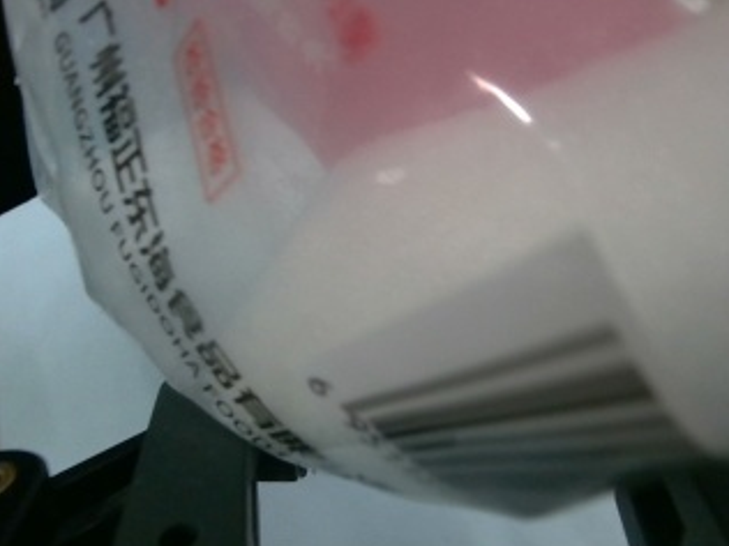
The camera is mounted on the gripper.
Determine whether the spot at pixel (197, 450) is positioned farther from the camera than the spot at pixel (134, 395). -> nope
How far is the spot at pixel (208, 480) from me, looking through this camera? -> I'd say 62 mm.
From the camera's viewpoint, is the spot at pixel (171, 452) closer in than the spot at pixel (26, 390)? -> yep
